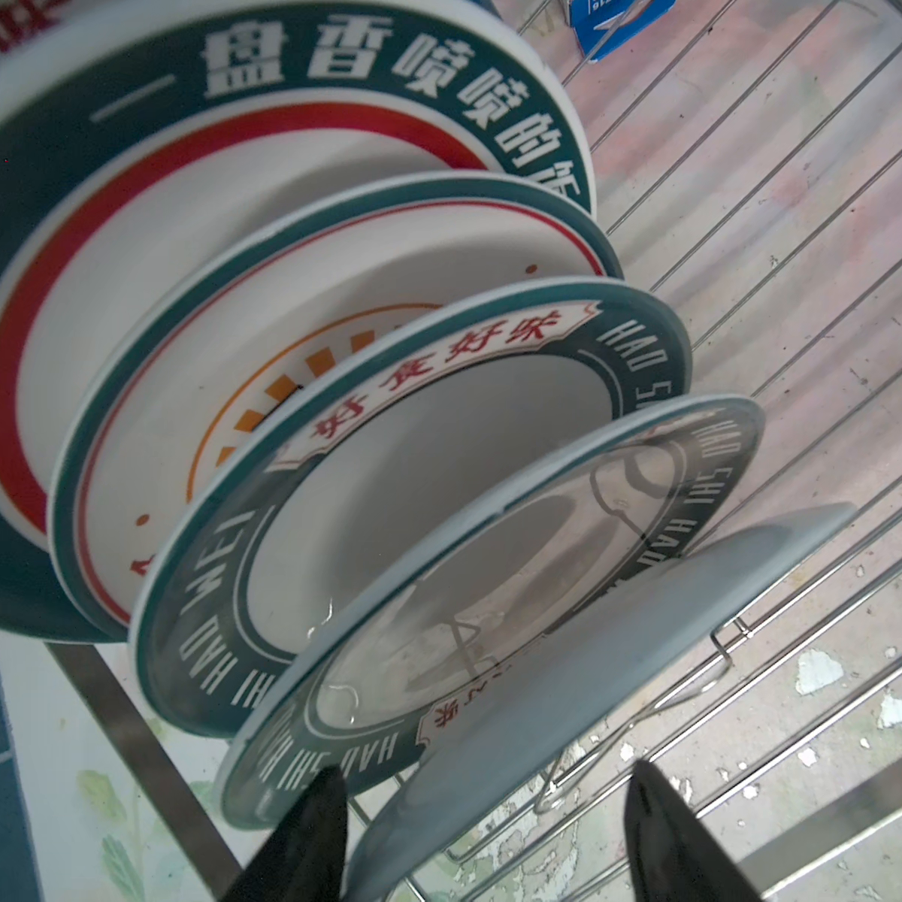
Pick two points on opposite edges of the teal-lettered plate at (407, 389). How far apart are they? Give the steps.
Physical span: about 13.7 cm
Edges: (135, 663), (629, 287)
Apparent span = sqrt((629 - 135)^2 + (663 - 287)^2) = 621 px
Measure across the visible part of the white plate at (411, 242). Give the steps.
Physical span: about 13.6 cm
Edges: (49, 535), (532, 184)
Apparent span = sqrt((532 - 49)^2 + (535 - 184)^2) = 597 px
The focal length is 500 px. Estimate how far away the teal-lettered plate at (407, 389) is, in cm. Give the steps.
Distance = focal length * physical span / apparent span = 500 * 13.7 / 621 = 11.0 cm
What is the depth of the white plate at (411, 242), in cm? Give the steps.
Distance = focal length * physical span / apparent span = 500 * 13.6 / 597 = 11.4 cm
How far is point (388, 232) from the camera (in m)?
0.111
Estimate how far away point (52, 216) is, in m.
0.093
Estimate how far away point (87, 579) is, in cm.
13.1
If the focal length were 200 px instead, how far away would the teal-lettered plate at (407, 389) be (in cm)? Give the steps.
Distance = focal length * physical span / apparent span = 200 * 13.7 / 621 = 4.4 cm
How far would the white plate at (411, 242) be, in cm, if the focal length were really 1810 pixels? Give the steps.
Distance = focal length * physical span / apparent span = 1810 * 13.6 / 597 = 41.2 cm
